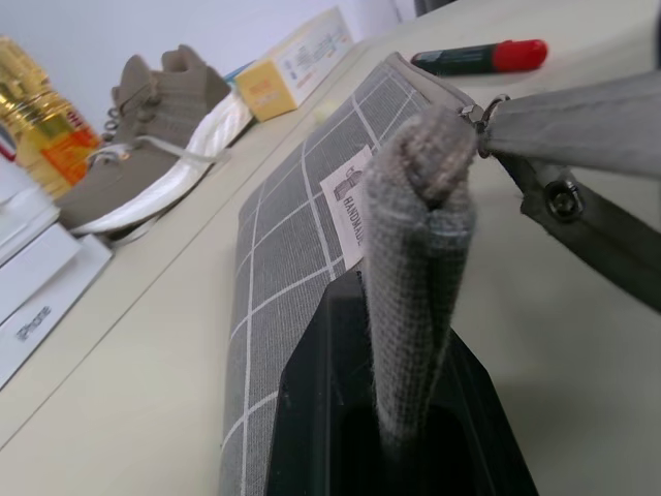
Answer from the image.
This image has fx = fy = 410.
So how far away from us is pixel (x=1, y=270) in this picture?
approx. 26.7cm
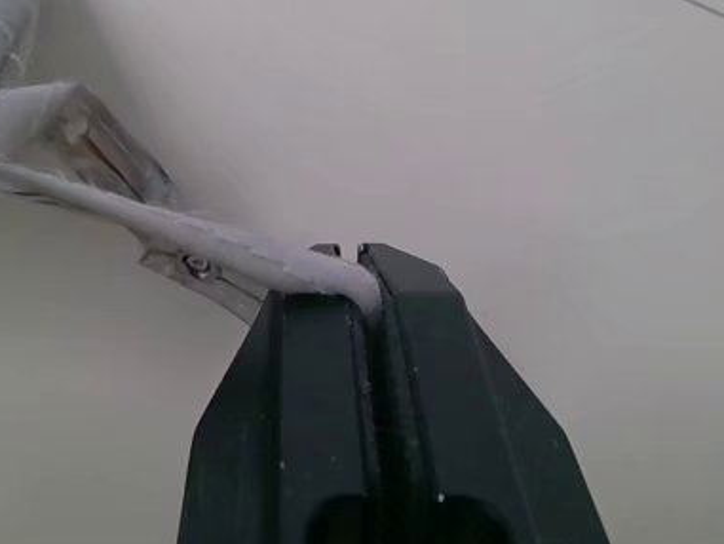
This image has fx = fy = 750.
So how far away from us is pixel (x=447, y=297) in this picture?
approx. 7.7cm
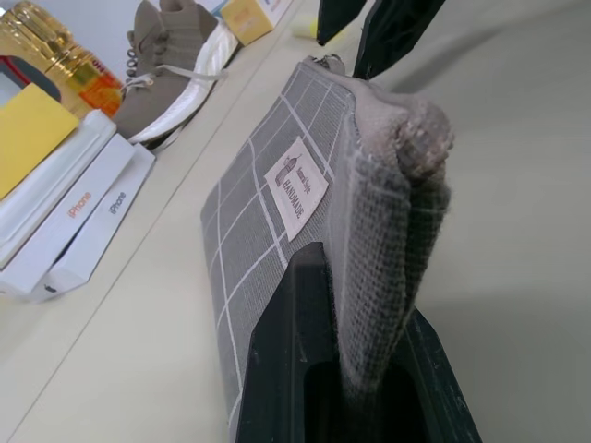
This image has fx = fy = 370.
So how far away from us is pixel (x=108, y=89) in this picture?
approx. 53.9cm
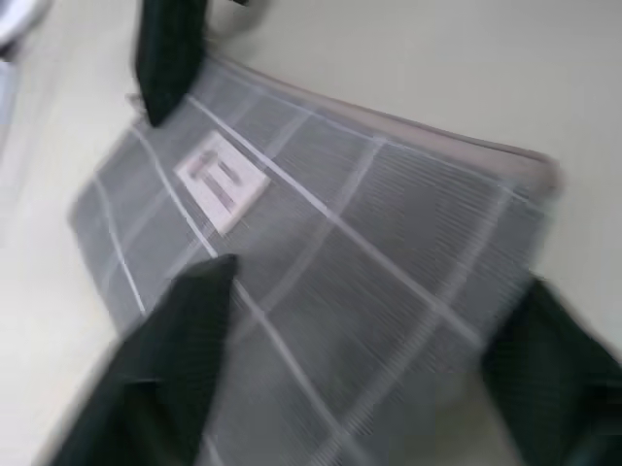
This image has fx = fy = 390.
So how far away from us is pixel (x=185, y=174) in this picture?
approx. 15.8cm
